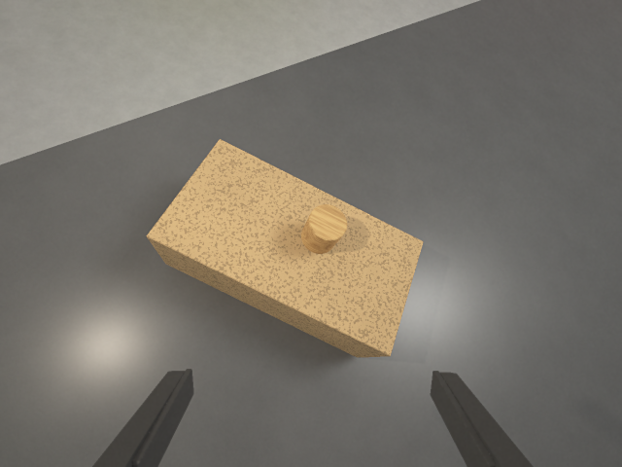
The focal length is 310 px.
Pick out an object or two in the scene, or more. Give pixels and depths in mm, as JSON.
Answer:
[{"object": "cylinder", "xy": [324, 229], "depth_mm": 274}, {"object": "box", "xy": [269, 259], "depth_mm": 293}]

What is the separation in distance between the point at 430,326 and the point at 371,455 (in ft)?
0.523

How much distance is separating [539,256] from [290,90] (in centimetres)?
46.1

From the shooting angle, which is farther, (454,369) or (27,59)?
(27,59)

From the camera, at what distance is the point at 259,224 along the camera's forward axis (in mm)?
304

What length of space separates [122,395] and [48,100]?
4.249ft

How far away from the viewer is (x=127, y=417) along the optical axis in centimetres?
29.6

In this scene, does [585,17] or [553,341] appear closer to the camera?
[553,341]

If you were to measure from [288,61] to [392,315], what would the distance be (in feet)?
4.827

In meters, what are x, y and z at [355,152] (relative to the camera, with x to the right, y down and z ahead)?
(0.067, -0.123, 0.476)

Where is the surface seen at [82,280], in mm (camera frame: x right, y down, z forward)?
(-241, 50, 331)

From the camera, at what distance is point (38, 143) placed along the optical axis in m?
1.065

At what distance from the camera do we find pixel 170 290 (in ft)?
1.136

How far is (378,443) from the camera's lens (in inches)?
13.15

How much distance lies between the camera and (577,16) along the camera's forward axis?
0.799 meters

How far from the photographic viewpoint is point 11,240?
33.1cm

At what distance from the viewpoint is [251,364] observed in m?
0.336

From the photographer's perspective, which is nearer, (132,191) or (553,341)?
(132,191)
